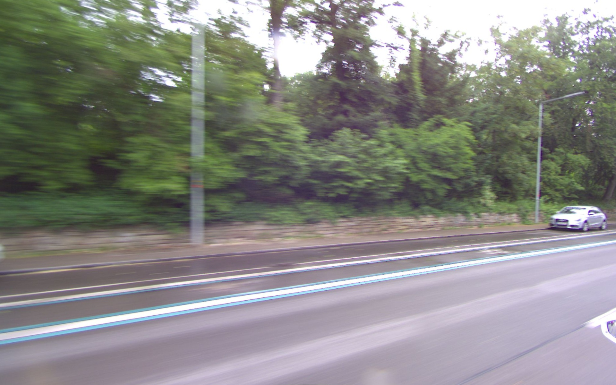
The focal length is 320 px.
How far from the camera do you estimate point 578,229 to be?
17.0 metres

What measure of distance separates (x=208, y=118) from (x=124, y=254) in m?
5.08

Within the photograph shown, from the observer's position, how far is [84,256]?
8.14 metres

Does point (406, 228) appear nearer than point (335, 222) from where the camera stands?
No

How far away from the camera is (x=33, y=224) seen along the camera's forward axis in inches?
344

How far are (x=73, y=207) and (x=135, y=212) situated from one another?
62.8 inches

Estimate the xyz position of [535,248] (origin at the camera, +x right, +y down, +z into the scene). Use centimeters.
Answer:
(719, 165, 1008)

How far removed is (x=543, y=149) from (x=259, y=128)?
2572 cm

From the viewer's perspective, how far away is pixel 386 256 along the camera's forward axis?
877cm

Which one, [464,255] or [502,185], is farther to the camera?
[502,185]

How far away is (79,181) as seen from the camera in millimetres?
10150

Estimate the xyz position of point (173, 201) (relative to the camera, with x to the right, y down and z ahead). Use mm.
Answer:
(-4511, 202, 10383)

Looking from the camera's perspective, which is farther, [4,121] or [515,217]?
[515,217]

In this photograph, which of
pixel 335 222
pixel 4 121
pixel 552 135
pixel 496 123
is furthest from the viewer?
pixel 552 135

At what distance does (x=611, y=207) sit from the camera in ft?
100

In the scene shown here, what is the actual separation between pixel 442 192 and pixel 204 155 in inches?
603

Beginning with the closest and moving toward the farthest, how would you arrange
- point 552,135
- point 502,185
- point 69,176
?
point 69,176 < point 502,185 < point 552,135

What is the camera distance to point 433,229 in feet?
51.4

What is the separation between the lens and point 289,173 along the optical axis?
40.6 ft

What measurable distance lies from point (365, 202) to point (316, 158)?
137 inches

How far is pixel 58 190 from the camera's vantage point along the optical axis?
36.4ft

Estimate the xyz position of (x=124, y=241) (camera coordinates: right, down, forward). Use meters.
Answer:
(-5.74, 1.39, 9.76)

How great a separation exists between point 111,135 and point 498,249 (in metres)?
14.2
